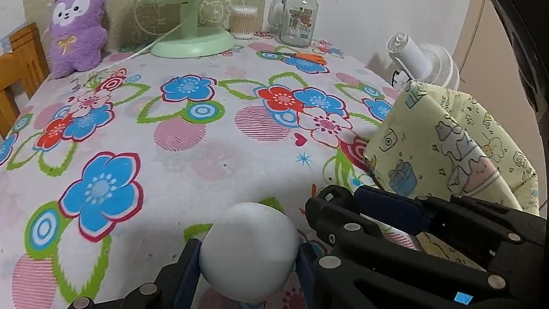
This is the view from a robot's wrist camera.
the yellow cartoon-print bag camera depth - 122 mm
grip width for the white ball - 44 mm
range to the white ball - 104 mm
